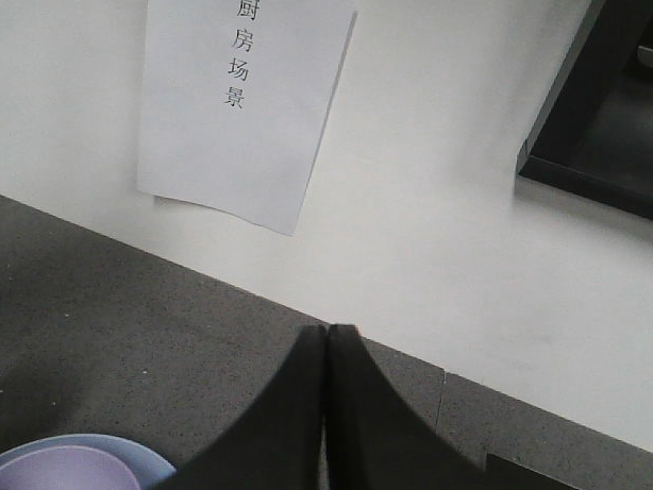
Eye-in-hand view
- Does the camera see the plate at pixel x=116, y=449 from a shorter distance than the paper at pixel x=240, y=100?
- Yes
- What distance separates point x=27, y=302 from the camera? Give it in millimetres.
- About 632 millimetres
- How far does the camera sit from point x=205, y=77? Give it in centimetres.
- About 57 centimetres
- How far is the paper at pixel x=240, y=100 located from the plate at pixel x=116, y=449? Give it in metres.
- About 0.37 metres
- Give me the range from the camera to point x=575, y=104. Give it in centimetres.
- About 44 centimetres
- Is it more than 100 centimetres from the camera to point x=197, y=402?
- No
